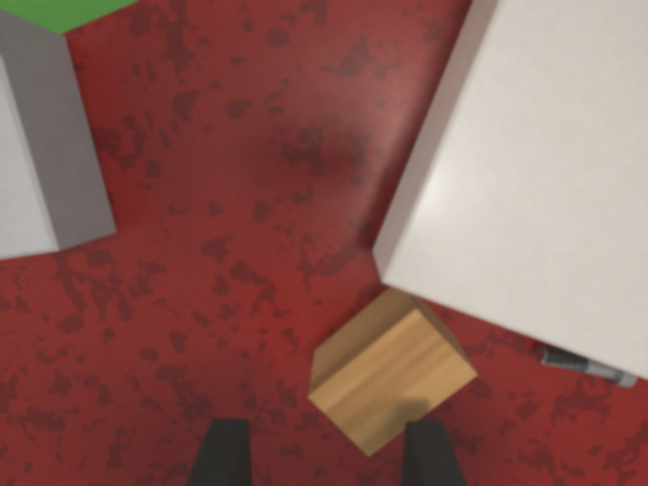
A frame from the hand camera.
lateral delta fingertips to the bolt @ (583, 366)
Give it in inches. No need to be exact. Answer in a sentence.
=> I need to move sideways to line up with the bolt @ (583, 366), and the move is 3 inches to the right.
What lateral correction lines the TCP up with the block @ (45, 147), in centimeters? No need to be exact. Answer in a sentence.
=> I need to move sideways to line up with the block @ (45, 147), and the move is 6 centimeters to the left.
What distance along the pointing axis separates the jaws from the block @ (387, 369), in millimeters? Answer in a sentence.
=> The remaining forward travel before the fingers are even with the block @ (387, 369) is 9 millimeters.
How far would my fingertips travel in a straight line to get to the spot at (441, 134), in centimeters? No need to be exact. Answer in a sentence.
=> The gap between the jaw tips and the spot at (441, 134) is about 7 centimeters.
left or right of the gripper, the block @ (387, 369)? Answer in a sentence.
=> Horizontally, the block @ (387, 369) is offset from the gripper to the right.
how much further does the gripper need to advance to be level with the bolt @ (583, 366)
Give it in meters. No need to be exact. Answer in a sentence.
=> The forward offset of the bolt @ (583, 366) from the gripper's fingertips along the approach axis is 0.02 meters.
